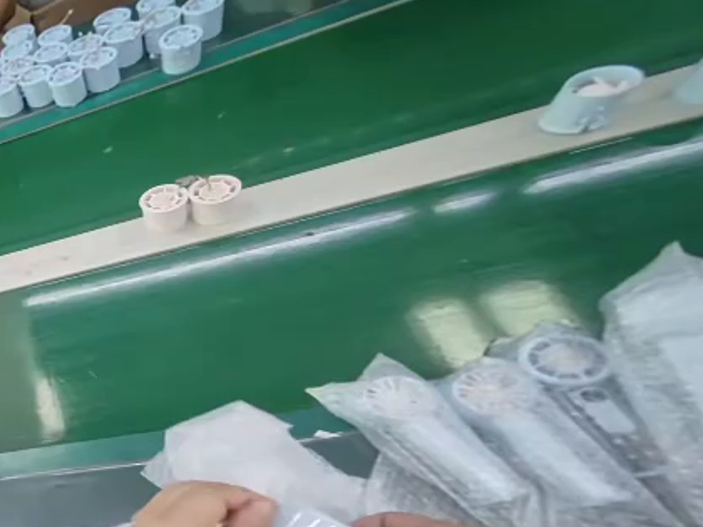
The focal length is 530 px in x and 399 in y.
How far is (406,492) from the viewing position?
581mm

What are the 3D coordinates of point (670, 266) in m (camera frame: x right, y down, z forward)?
(0.197, 0.017, 0.614)

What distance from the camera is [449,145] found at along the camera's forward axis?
2.791 feet

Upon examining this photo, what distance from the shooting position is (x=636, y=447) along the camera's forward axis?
0.622m

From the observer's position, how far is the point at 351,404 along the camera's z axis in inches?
23.10

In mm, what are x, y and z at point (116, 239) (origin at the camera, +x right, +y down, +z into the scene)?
(-248, -71, 736)

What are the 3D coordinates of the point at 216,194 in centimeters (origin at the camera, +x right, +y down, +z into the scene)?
(-13.0, -12.4, 74.9)

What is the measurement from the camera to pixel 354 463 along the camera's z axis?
1.932 feet

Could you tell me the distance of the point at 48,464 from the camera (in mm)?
533

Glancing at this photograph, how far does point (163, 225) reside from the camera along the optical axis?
744 millimetres

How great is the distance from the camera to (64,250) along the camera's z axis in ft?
2.343

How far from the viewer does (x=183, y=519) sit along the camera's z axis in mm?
293
